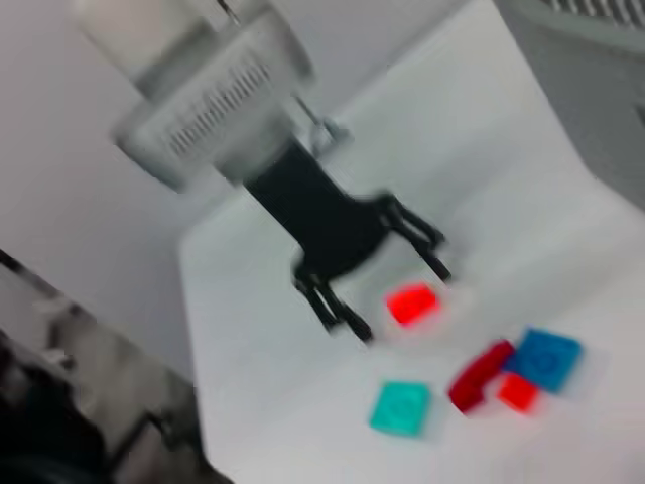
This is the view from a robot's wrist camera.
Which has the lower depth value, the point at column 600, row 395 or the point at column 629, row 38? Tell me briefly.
It looks like the point at column 629, row 38 is nearer.
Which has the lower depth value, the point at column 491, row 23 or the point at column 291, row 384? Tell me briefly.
It looks like the point at column 291, row 384 is nearer.
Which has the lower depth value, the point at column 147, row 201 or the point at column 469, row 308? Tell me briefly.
It looks like the point at column 469, row 308 is nearer.
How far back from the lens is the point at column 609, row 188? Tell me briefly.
Depth: 41.2 cm.
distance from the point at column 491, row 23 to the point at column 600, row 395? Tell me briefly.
~47.5 cm
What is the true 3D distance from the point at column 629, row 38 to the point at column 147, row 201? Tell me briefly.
Straight line: 63.5 cm.
